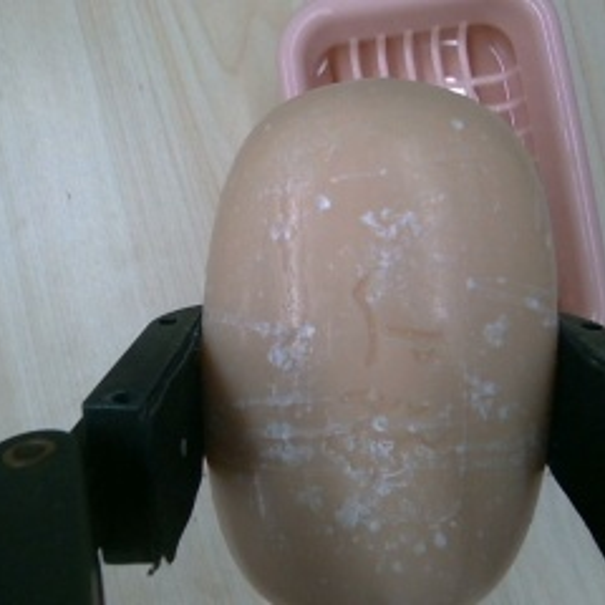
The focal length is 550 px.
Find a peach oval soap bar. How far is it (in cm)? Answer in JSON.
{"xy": [379, 313], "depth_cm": 6.7}
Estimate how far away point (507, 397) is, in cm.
7.1
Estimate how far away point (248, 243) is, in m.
0.07
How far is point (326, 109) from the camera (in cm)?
7.5
